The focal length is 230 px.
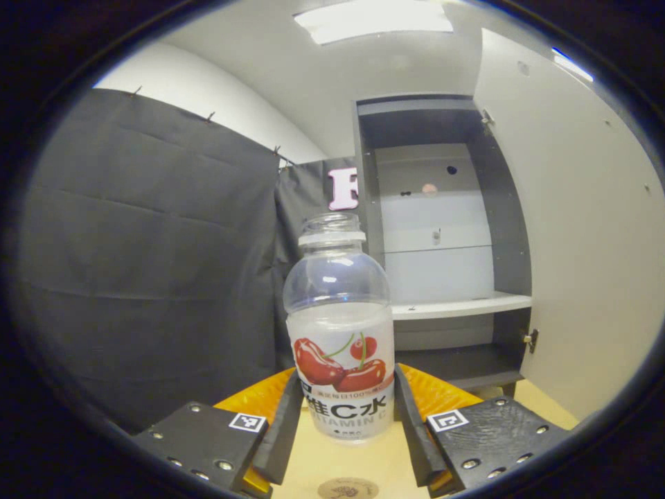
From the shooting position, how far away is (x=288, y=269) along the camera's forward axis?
3.897 feet

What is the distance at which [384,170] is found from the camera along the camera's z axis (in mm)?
791

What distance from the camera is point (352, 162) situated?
1.40m

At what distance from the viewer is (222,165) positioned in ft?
3.54

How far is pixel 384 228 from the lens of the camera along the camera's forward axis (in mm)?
746

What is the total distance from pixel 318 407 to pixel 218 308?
979 millimetres

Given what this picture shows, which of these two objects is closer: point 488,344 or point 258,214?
point 488,344

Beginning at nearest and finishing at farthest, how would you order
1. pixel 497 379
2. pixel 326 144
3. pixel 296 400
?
pixel 296 400 < pixel 497 379 < pixel 326 144

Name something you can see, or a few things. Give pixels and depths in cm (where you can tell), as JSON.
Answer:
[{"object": "bottle", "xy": [340, 333], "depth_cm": 10.4}, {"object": "round coaster", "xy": [347, 489]}, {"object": "open cabinet", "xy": [445, 229], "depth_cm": 67.7}, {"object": "tabletop", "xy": [341, 461]}]

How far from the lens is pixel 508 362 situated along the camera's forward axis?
0.38m

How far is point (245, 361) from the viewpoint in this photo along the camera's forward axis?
3.007ft

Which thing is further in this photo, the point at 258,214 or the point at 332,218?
the point at 258,214

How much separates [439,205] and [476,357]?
585 millimetres

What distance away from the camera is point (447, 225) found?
2.223 ft

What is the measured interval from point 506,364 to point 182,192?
4.706 ft

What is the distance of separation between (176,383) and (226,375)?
0.878 ft

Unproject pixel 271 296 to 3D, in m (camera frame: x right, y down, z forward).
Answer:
(-0.336, 0.292, 1.150)

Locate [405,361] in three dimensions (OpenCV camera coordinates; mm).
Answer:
(221, 389, 572)
